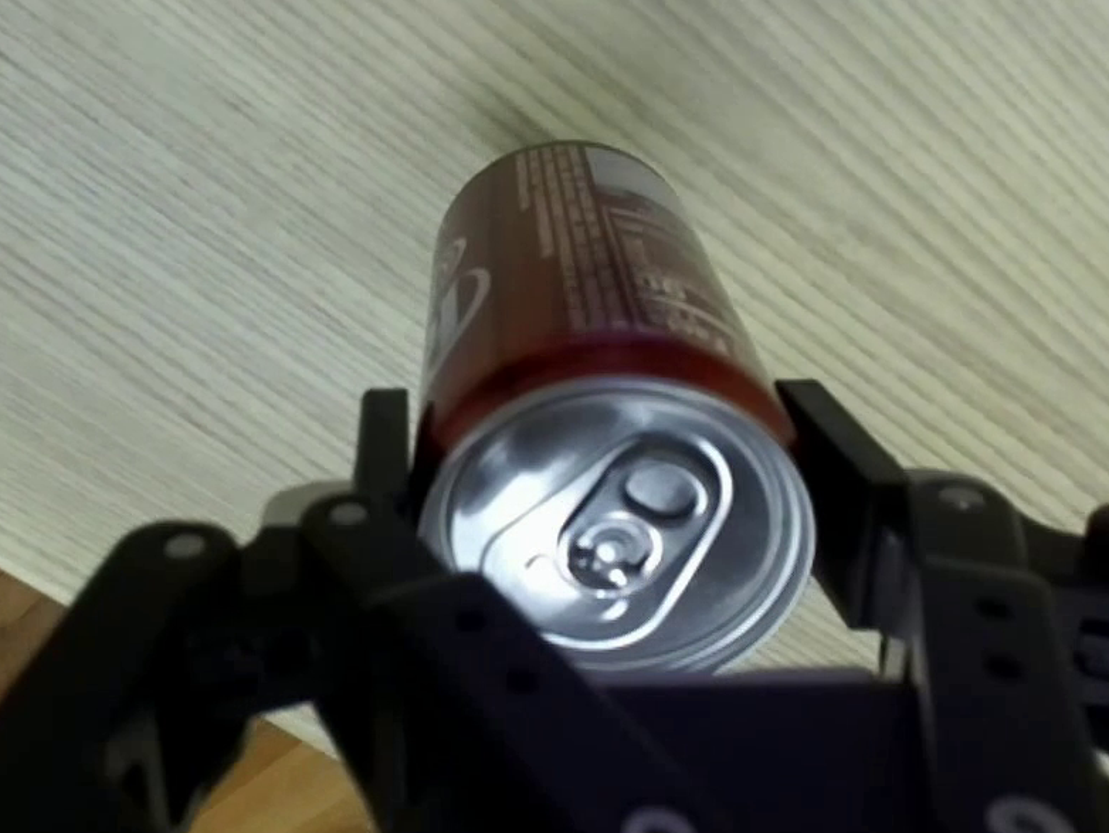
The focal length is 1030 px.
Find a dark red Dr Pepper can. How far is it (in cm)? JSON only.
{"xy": [616, 497], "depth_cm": 14.0}
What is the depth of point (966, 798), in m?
0.071
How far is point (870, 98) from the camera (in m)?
0.255
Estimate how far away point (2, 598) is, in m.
1.381
